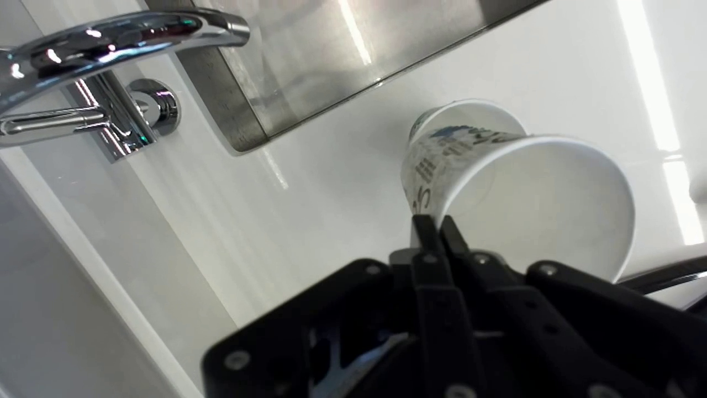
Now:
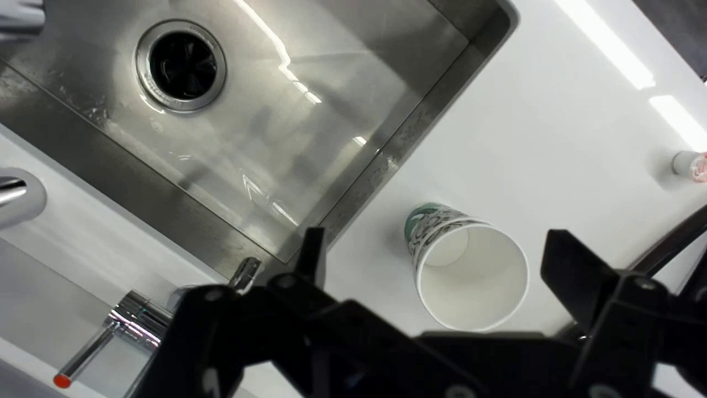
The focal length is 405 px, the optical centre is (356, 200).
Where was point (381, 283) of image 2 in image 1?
[361, 178]
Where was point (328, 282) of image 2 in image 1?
[307, 150]
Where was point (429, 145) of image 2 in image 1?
[483, 46]
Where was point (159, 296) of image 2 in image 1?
[123, 80]
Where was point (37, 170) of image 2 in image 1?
out of view
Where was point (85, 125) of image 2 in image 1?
out of view
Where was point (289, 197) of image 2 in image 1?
[304, 68]
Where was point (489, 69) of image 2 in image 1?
out of view
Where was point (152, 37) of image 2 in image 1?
out of view
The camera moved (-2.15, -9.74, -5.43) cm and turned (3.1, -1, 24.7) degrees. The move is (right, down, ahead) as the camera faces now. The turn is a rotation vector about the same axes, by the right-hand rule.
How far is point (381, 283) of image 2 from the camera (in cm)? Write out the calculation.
Same point in image 1: (361, 178)
Lens distortion: small
Without the rotation = (361, 178) rotated by (-3.1, 1, -24.7) degrees = (363, 198)
Shift in y = 198 - 283 = -85 px
Pixels from centre = 198 - 200 = -2 px
Depth = (focal length · move down - pixels from centre · move ahead) / shift = (405 · (-9.74) - (-2) · (-5.43)) / (-85) = (-3944.7 - 10.86) / (-85) = -3955.56 / (-85) = 46.5 cm
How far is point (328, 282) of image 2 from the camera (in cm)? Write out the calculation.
Same point in image 1: (307, 150)
Lens distortion: small
Without the rotation = (307, 150) rotated by (-3.1, 1, -24.7) degrees = (302, 195)
Shift in y = 195 - 282 = -87 px
Pixels from centre = 195 - 200 = -5 px
Depth = (focal length · move down - pixels from centre · move ahead) / shift = (405 · (-9.74) - (-5) · (-5.43)) / (-87) = (-3944.7 - 27.15) / (-87) = -3971.85 / (-87) = 45.7 cm
